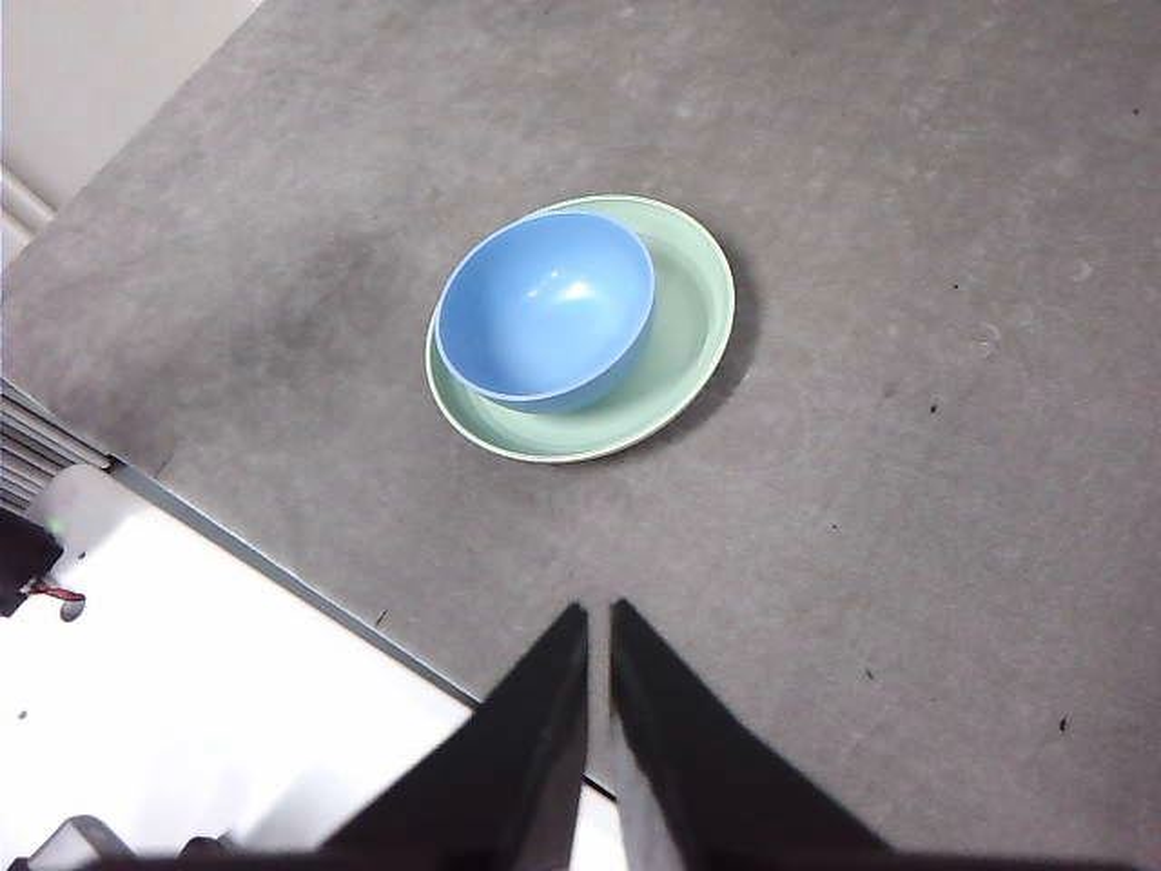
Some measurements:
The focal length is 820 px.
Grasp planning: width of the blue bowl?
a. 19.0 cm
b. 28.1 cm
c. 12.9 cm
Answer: c
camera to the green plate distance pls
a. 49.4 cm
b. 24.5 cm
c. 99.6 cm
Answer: a
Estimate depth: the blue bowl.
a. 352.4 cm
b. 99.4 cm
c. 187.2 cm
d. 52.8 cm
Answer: d
